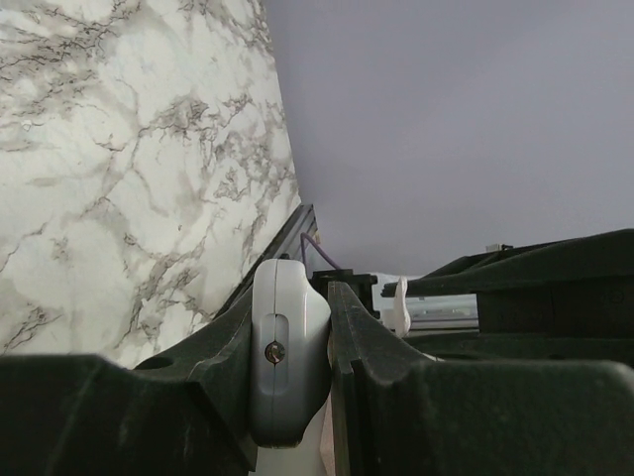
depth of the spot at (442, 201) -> 29.9 inches
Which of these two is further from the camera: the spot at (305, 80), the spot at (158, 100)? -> the spot at (305, 80)
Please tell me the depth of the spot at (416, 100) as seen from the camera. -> 27.1 inches
